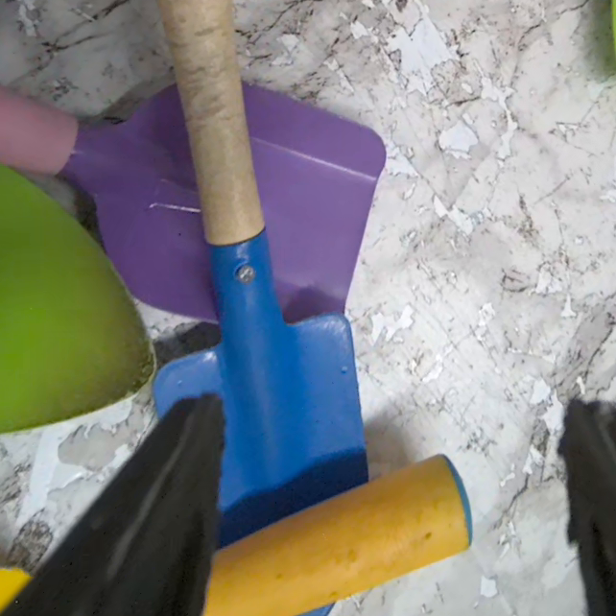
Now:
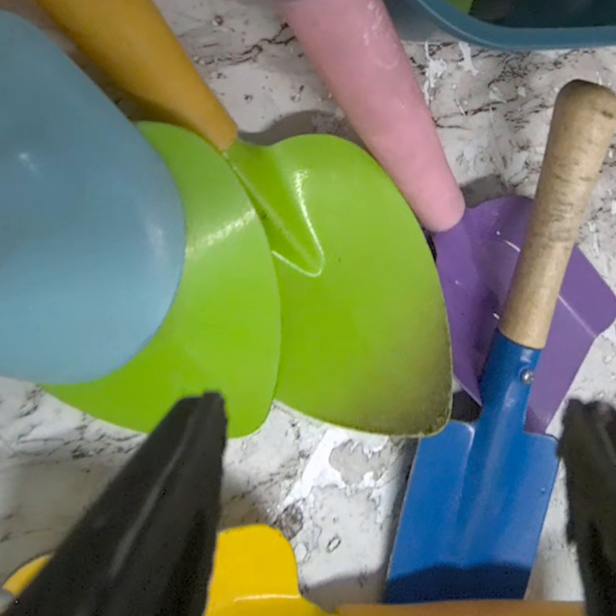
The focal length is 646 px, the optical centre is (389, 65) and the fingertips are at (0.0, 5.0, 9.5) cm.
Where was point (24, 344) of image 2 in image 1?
out of view
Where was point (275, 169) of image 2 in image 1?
out of view
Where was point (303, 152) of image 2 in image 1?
out of view
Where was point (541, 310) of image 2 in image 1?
[232, 196]
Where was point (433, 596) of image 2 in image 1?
[259, 525]
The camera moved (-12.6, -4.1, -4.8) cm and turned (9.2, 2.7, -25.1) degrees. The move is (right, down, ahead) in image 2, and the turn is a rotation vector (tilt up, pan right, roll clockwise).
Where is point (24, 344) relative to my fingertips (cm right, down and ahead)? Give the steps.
Same point in image 1: out of view, so can't triangulate
Depth ~ 15.4 cm
Right of the camera ~ -8.7 cm
Down from the camera ~ 6.2 cm
From the fingertips = (right, down, depth) - fingertips = (-8.7, 6.2, 15.4) - (0.0, 5.0, 9.5) = (-8.7, 1.2, 5.9) cm
Is that point where the fingertips would close? no
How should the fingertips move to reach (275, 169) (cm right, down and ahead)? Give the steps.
Same point in image 1: out of view, so can't triangulate
Depth ~ 20.6 cm
Right of the camera ~ -3.6 cm
Down from the camera ~ 3.1 cm
From the fingertips = (right, down, depth) - fingertips = (-3.6, 3.1, 20.6) - (0.0, 5.0, 9.5) = (-3.6, -1.9, 11.1) cm
Is that point where the fingertips would close? no
